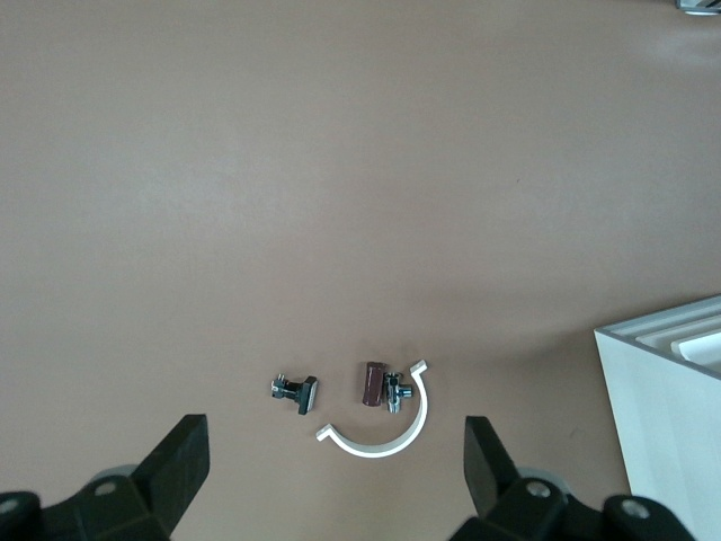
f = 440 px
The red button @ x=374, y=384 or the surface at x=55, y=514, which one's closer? the surface at x=55, y=514
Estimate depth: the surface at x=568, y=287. 67 cm
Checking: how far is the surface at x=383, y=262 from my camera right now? 66 cm
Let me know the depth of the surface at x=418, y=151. 64 cm
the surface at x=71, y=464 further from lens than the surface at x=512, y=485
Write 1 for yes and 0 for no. 1
